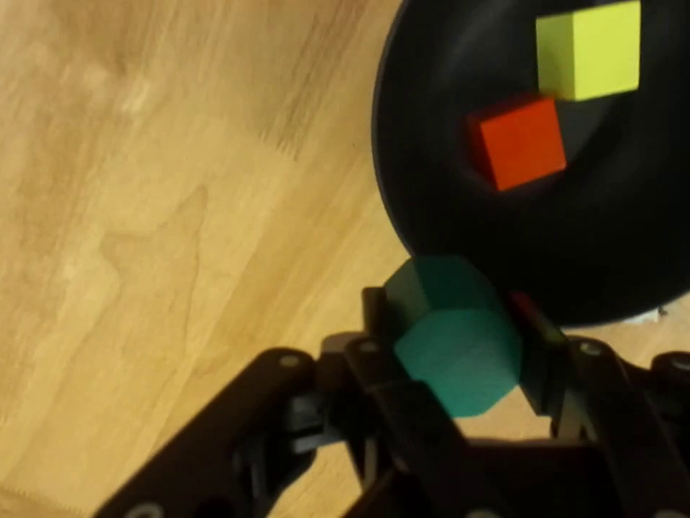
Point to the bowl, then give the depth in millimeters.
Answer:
[634,237], 244 millimeters

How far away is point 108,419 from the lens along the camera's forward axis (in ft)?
1.030

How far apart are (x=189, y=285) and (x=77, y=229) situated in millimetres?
61

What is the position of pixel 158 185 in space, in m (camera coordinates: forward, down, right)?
(0.261, -0.036, -0.092)

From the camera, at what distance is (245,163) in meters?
0.259

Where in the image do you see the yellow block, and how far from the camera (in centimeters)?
[604,52], 21.8 centimeters

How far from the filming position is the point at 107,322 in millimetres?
289

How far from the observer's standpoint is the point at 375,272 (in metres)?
0.285

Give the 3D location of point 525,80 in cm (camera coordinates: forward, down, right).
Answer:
(24.7, -8.3, 8.4)

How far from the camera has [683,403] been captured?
0.112 metres

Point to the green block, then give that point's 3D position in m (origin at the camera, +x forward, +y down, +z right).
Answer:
[459,363], at (0.147, 0.029, 0.032)

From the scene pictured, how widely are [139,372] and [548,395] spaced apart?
0.790 feet

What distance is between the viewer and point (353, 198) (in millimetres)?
268

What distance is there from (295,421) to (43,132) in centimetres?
21.1

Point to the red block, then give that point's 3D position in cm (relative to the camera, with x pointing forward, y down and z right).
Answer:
[522,144], at (23.4, -5.1, 7.9)

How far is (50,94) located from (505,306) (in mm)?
221

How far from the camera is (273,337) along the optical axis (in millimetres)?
297

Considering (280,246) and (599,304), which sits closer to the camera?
(599,304)

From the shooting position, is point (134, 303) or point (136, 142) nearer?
point (136, 142)

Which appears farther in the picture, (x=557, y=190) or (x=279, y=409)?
(x=557, y=190)

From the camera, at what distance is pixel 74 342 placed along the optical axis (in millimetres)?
293
